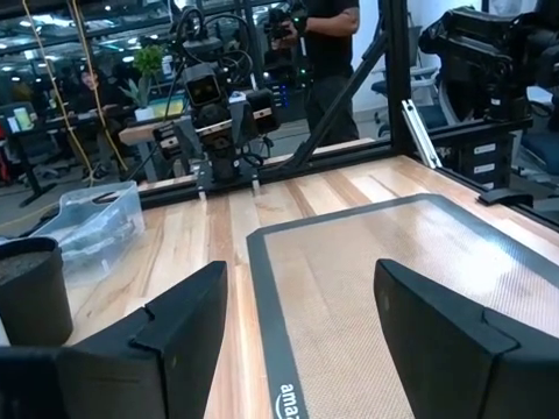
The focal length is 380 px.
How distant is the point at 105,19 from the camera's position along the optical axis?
3858mm

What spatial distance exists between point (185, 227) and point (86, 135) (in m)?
4.233

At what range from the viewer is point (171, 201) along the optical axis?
2.465 feet

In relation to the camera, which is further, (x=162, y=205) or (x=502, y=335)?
(x=162, y=205)

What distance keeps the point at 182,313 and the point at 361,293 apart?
34.1 centimetres

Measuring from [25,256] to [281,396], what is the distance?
1.056 feet

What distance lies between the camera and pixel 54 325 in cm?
37.7

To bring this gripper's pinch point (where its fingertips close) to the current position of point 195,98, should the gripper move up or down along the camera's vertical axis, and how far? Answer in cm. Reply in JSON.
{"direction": "up", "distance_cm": 18.3}

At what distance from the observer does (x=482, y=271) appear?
0.390m

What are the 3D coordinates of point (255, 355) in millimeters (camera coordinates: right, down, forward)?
(-21, 130, 333)

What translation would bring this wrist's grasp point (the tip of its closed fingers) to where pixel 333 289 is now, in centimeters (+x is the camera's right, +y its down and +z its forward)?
(5.1, 6.5, 29.6)

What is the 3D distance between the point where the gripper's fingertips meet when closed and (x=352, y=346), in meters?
0.244

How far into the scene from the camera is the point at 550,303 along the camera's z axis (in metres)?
0.335

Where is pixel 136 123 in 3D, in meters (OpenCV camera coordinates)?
(-0.889, -0.533, 2.325)

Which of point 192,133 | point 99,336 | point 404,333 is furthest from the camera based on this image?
point 192,133

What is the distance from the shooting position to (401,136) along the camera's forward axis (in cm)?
77.1

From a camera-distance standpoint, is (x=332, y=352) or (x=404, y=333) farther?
(x=332, y=352)

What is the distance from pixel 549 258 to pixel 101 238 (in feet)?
1.866

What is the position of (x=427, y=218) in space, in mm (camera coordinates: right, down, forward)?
(201, 12, 516)

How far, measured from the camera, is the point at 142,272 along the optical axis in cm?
50.8

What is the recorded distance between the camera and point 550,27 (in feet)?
1.530

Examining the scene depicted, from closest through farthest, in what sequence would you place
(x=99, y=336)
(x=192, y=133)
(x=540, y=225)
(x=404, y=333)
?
(x=99, y=336), (x=404, y=333), (x=540, y=225), (x=192, y=133)

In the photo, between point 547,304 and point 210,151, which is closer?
point 547,304

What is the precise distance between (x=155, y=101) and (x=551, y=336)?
2.830 meters

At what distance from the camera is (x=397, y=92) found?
74.2 cm

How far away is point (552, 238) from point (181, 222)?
1.724 feet

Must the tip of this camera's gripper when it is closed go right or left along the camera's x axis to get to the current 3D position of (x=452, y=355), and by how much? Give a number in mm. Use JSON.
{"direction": "right", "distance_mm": 25}
